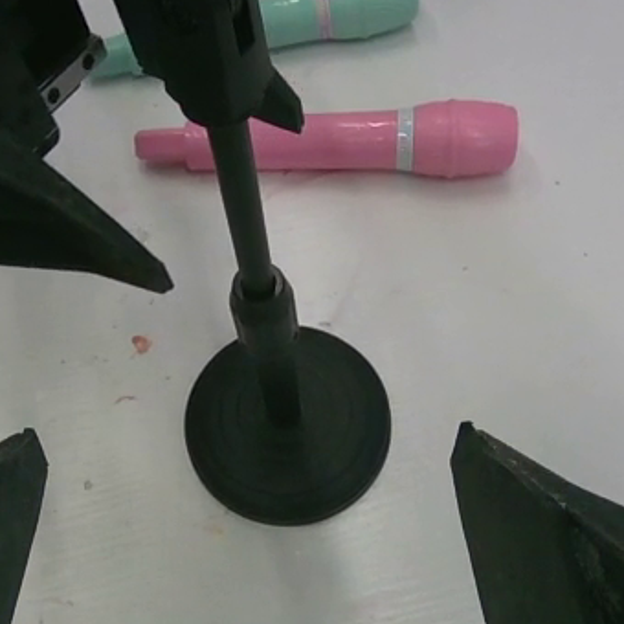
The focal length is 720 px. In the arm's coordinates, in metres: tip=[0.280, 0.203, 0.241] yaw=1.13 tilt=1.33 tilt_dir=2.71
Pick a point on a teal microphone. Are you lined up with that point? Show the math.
Teal microphone: pixel (378, 6)
Going straight down, the gripper lands at: (290, 599)
Error right in the picture ≈ 0.068 m
Error up in the picture ≈ 0.372 m
Picture right, in the arm's axes = (cos(yaw), sin(yaw)) = (cos(1.13), sin(1.13)) = (0.427, 0.904)
Picture up, in the arm's axes = (-sin(yaw), cos(yaw)) = (-0.904, 0.427)
Move = error right * picture right + error up * picture up = 0.068 * (0.427, 0.904) + 0.372 * (-0.904, 0.427) = (-0.307, 0.220) m
New position = tip + move = (0.280, 0.203) + (-0.307, 0.220) = (-0.027, 0.423) m
Distance to move = sqrt((-0.307)^2 + 0.220^2) = 0.378 m
Lined up (within 0.02 m)? 0.378 >= 0.02, so no
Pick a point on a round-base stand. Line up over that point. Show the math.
Round-base stand: pixel (274, 474)
Going straight down, the gripper lands at: (290, 599)
Error right in the picture ≈ -0.007 m
Error up in the picture ≈ 0.061 m
Picture right, in the arm's axes = (cos(yaw), sin(yaw)) = (cos(1.13), sin(1.13)) = (0.427, 0.904)
Picture up, in the arm's axes = (-sin(yaw), cos(yaw)) = (-0.904, 0.427)
Move = error right * picture right + error up * picture up = -0.007 * (0.427, 0.904) + 0.061 * (-0.904, 0.427) = (-0.058, 0.020) m
New position = tip + move = (0.280, 0.203) + (-0.058, 0.020) = (0.222, 0.223) m
Distance to move = sqrt((-0.058)^2 + 0.020^2) = 0.061 m
Lined up to begin with (within 0.02 m)? 0.061 >= 0.02, so no
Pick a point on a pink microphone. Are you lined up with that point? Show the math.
Pink microphone: pixel (452, 138)
Going straight down, the gripper lands at: (290, 599)
Error right in the picture ≈ 0.101 m
Error up in the picture ≈ 0.248 m
Picture right, in the arm's axes = (cos(yaw), sin(yaw)) = (cos(1.13), sin(1.13)) = (0.427, 0.904)
Picture up, in the arm's axes = (-sin(yaw), cos(yaw)) = (-0.904, 0.427)
Move = error right * picture right + error up * picture up = 0.101 * (0.427, 0.904) + 0.248 * (-0.904, 0.427) = (-0.181, 0.197) m
New position = tip + move = (0.280, 0.203) + (-0.181, 0.197) = (0.099, 0.400) m
Distance to move = sqrt((-0.181)^2 + 0.197^2) = 0.268 m
Lined up (within 0.02 m)? 0.268 >= 0.02, so no
